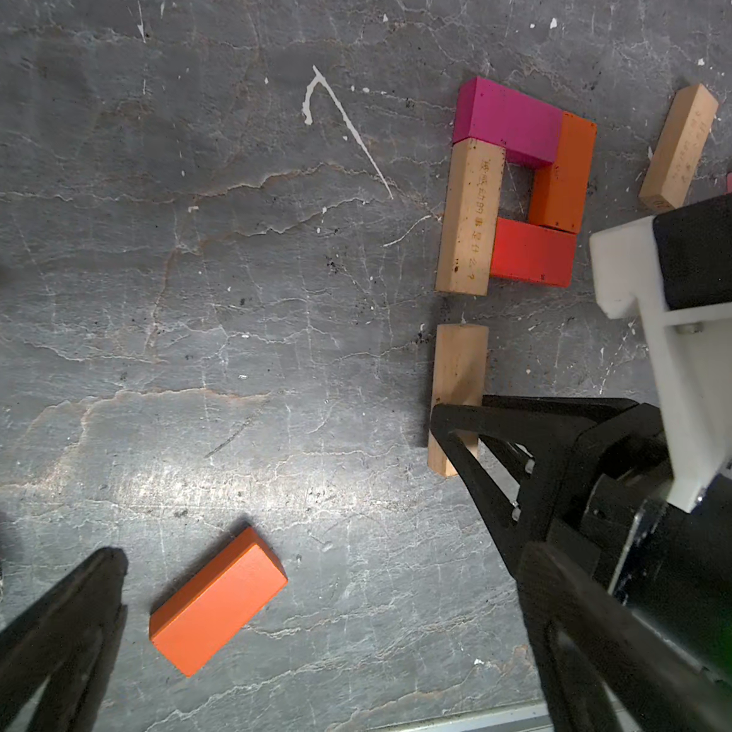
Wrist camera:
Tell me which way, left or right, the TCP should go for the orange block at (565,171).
Right, as far as I can tell.
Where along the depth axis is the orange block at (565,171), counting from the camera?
244 mm or so.
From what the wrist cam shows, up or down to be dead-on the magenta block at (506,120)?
Needs to go up.
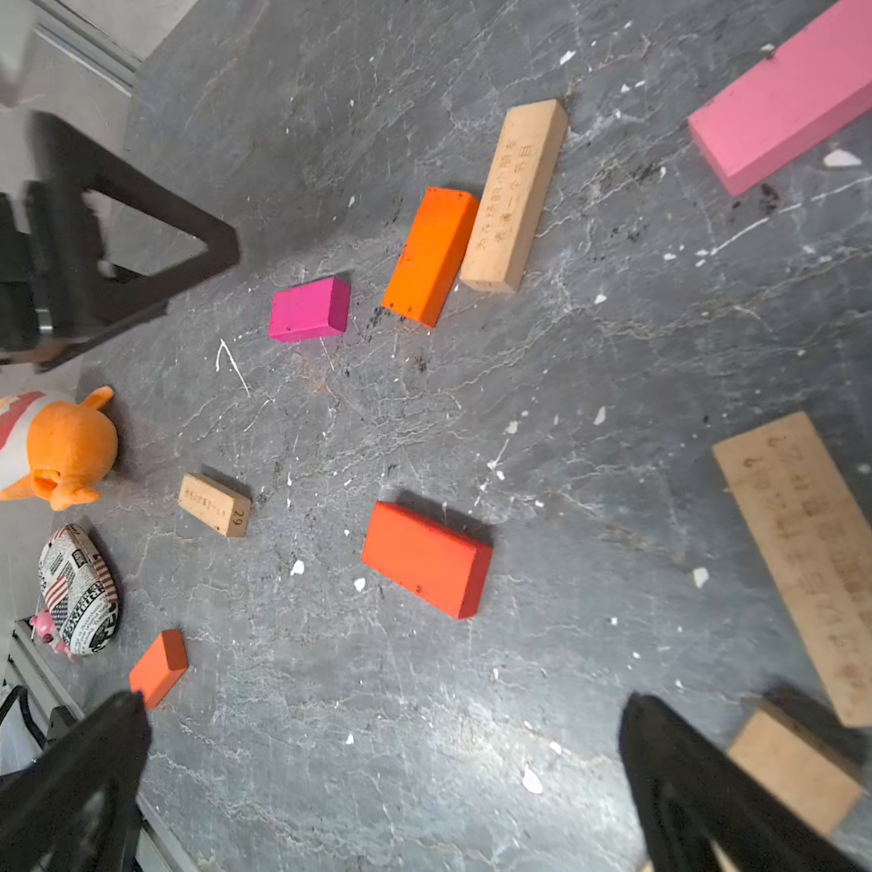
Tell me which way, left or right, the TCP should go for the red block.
Right, as far as I can tell.
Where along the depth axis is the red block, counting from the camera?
217 mm or so.
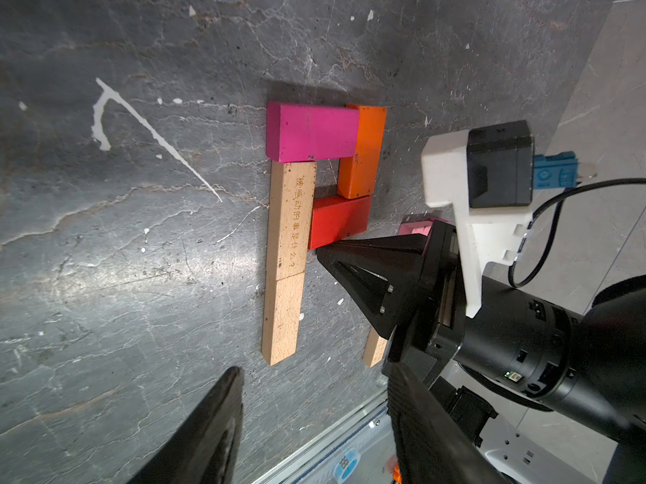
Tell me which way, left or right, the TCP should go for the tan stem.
Left, as far as I can tell.
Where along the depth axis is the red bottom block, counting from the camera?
202 mm or so.
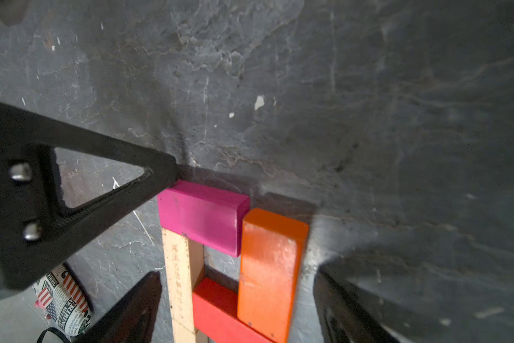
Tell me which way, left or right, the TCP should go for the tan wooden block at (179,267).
Left, as far as I can tell.
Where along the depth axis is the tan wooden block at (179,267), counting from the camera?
128 mm or so.
